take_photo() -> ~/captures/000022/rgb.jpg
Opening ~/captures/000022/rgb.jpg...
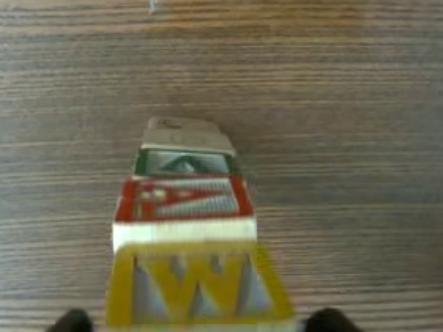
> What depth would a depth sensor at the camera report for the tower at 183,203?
About 11.3 cm.
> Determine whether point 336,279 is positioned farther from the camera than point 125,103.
Yes.
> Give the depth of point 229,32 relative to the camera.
About 20.8 cm.
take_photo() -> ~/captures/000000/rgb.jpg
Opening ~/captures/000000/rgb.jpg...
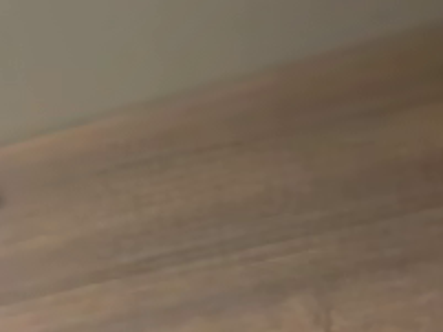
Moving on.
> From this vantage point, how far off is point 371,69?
About 59.1 cm.
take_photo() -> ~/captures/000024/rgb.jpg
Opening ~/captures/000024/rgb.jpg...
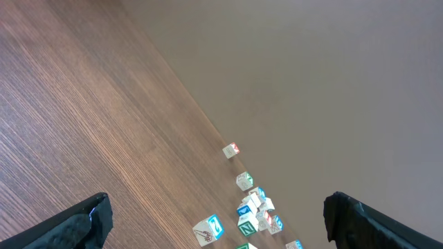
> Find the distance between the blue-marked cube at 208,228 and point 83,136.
About 20.8 cm.
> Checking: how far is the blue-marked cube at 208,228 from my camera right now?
About 32.3 cm.
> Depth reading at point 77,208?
About 7.6 cm.
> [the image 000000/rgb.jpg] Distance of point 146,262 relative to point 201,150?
About 12.8 cm.
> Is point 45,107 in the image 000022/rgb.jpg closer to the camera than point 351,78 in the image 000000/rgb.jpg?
Yes.
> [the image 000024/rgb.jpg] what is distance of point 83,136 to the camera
About 27.0 cm.
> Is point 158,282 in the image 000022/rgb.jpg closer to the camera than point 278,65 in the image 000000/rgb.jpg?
Yes.
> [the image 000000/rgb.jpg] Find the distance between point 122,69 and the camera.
About 61.0 cm.
